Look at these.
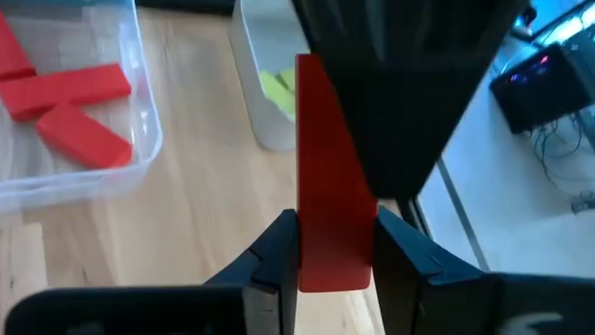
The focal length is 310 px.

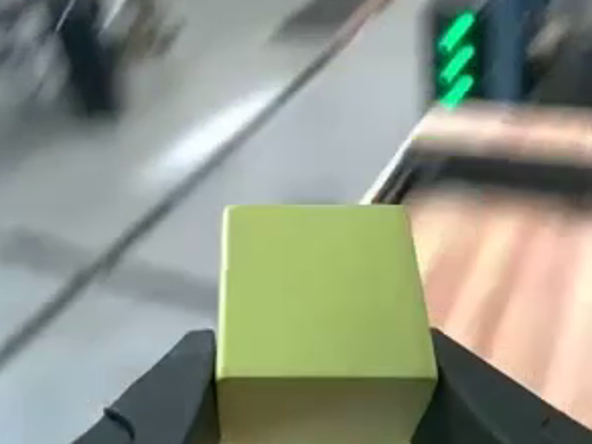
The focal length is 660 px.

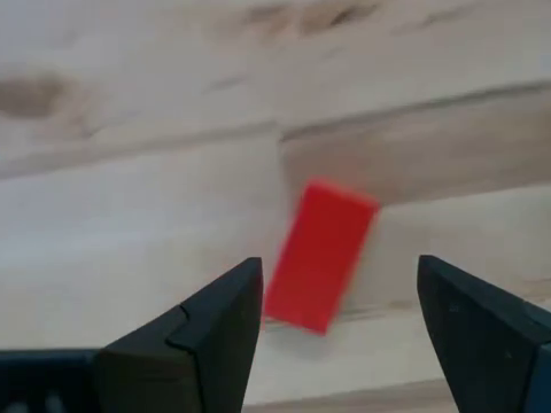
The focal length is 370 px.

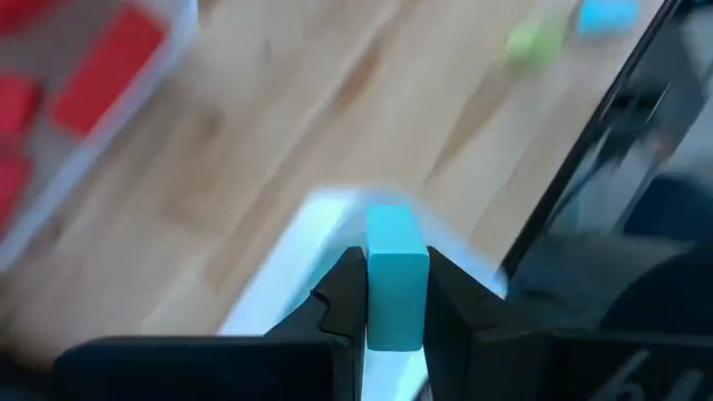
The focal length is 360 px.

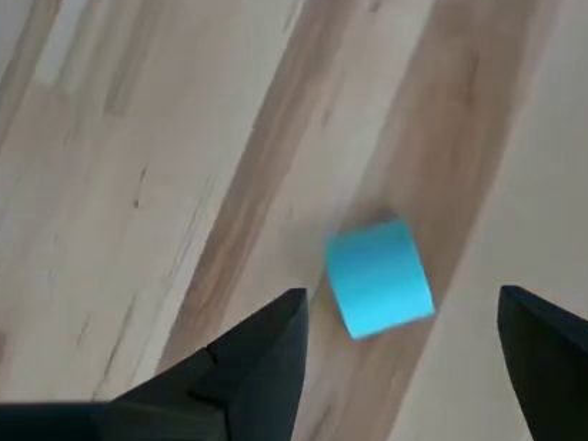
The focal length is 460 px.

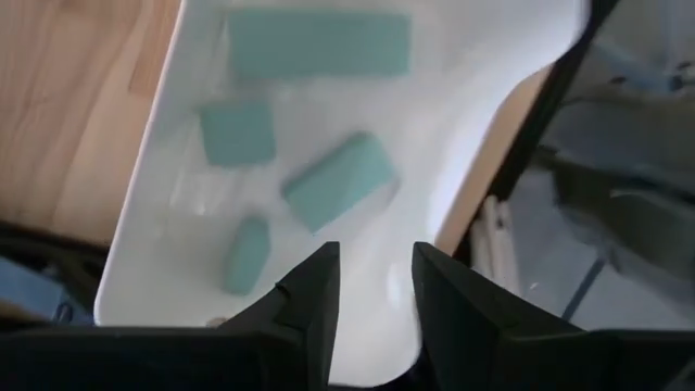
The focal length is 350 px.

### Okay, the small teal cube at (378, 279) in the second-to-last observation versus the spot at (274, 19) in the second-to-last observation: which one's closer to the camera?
The small teal cube at (378, 279) in the second-to-last observation is the nearer one.

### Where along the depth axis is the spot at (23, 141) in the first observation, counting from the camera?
It's about 9.9 inches away.

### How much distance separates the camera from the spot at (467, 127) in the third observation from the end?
About 12.1 inches.

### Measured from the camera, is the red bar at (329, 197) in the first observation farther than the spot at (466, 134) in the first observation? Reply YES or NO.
NO.

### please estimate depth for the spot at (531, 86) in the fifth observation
I'd say 6.2 inches.

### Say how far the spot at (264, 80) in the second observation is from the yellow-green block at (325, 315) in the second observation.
Roughly 139.9 inches.

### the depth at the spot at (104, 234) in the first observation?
Approximately 10.0 inches.

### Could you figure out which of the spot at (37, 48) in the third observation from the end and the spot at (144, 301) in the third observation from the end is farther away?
The spot at (144, 301) in the third observation from the end, I'd say.

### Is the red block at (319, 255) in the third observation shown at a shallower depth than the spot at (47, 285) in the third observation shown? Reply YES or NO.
YES.

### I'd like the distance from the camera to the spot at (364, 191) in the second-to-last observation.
Estimated at 6.6 inches.

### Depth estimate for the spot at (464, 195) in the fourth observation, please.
It's roughly 12.5 inches from the lens.

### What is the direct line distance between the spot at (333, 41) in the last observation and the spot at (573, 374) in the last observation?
My estimate is 7.3 inches.

